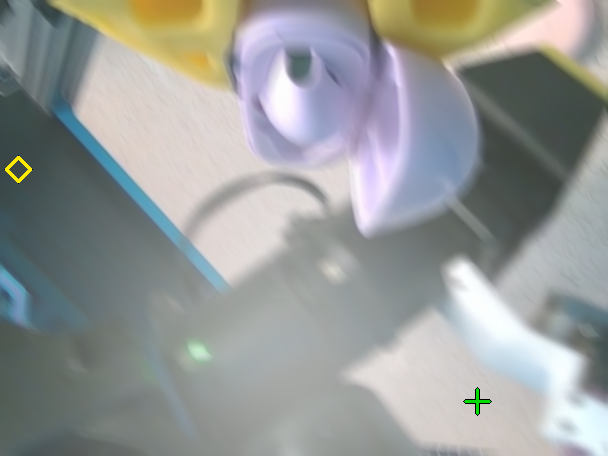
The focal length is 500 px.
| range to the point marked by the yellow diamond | 73.2 centimeters. |
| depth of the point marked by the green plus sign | 59.0 centimeters. |
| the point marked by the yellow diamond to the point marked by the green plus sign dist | 70.2 centimeters. |
